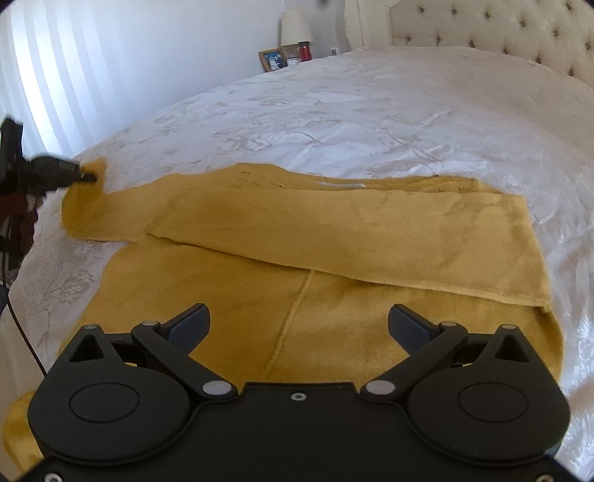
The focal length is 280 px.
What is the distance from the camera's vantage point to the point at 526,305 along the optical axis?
0.145 m

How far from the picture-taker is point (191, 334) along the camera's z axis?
4.17 inches

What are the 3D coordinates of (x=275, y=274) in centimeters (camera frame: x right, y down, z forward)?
(-2.0, 2.4, 20.9)

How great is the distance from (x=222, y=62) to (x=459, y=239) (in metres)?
1.601

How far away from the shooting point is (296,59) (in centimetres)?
130.0

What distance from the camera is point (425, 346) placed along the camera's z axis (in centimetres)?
7.2

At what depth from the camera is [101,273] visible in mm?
240

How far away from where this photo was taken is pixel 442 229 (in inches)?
8.31

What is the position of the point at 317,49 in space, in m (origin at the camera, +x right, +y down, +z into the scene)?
(0.099, -1.183, 1.389)

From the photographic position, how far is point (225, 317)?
0.185 metres

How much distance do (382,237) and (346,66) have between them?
0.876m

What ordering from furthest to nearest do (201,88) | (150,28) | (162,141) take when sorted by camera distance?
(201,88) > (150,28) > (162,141)

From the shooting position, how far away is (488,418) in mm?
38

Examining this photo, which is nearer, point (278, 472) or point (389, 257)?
point (278, 472)

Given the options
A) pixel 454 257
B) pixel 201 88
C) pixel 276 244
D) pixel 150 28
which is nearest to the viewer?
pixel 454 257

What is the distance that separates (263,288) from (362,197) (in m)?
0.132

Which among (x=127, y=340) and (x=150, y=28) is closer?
(x=127, y=340)

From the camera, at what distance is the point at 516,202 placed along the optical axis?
22.0 centimetres

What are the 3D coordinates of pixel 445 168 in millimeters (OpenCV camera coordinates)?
(172, -89, 290)

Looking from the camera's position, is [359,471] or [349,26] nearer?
[359,471]

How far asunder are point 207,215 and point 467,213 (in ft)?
0.851

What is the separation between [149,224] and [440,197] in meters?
0.315

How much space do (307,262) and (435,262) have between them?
9.8cm
